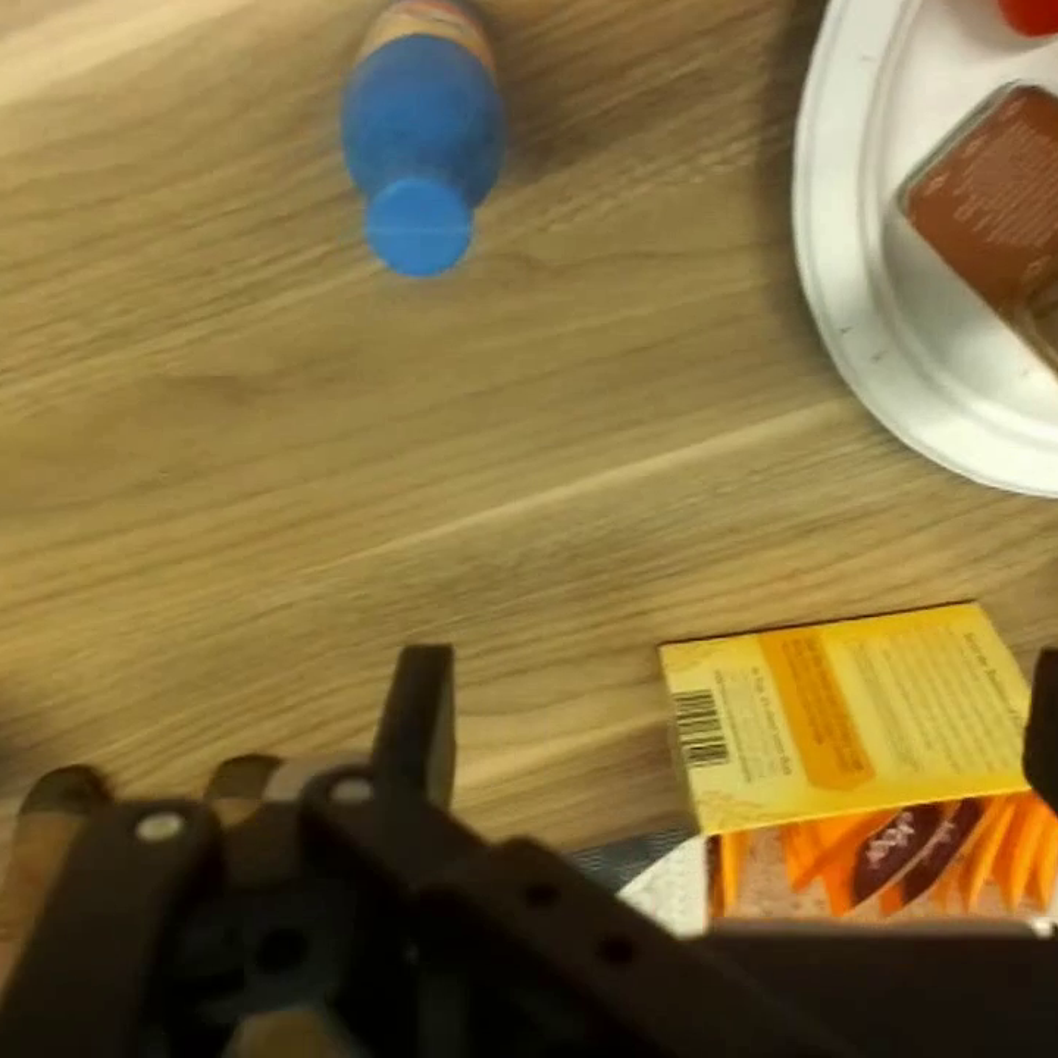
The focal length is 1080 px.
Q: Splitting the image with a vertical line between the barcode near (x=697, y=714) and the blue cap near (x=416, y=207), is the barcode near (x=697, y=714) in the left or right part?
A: Right
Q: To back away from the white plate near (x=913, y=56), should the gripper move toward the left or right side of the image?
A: Left
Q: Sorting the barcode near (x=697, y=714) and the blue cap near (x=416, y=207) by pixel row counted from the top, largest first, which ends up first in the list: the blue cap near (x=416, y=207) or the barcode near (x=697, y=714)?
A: The barcode
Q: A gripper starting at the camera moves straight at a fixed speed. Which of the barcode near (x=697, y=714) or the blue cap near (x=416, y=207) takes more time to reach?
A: The barcode
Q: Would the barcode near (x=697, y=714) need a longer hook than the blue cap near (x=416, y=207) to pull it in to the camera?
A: Yes
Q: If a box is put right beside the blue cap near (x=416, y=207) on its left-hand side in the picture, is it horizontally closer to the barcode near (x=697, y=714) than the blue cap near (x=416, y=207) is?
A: No
